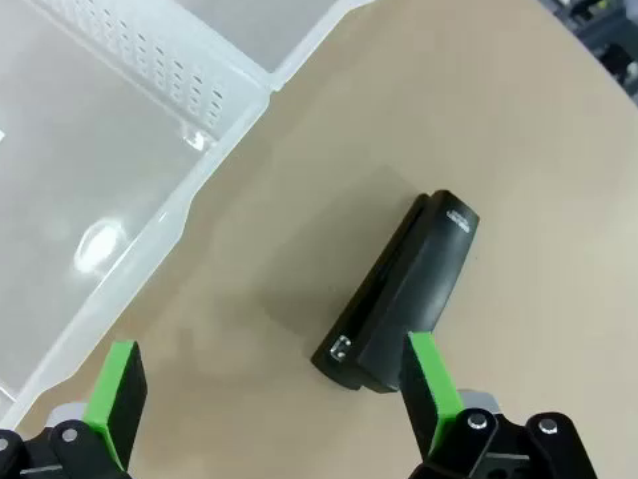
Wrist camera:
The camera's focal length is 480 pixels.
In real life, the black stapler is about 4.7 inches long.
